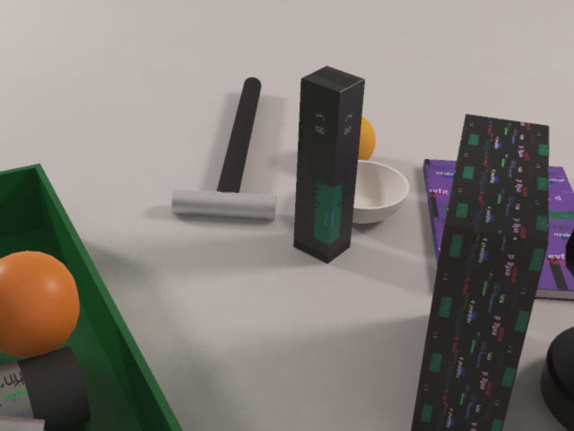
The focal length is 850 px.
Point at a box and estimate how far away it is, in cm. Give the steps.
Pixel: (327, 162)
Opposite edges: (317, 258), (334, 68)
Size in the image = √((334 - 317)² + (258 - 68)²) = 191 px
Actual size ≈ 19.2 cm
Depth = focal length × actual size / size in the image = 850 × 19.2 / 191 = 85.4 cm
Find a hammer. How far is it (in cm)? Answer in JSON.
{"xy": [231, 172], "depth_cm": 93.9}
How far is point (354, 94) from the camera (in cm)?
76.3
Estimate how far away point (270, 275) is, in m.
0.83
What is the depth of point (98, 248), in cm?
85.6
